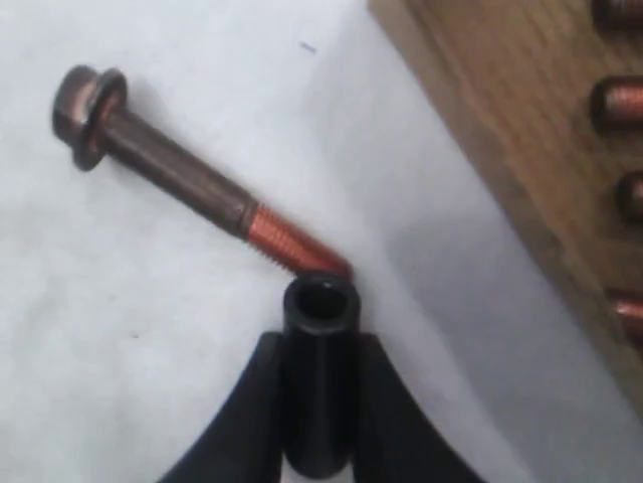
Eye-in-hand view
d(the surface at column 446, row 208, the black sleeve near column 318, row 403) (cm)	5.2
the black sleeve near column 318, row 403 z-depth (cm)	9.9
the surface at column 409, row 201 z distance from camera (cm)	11.7
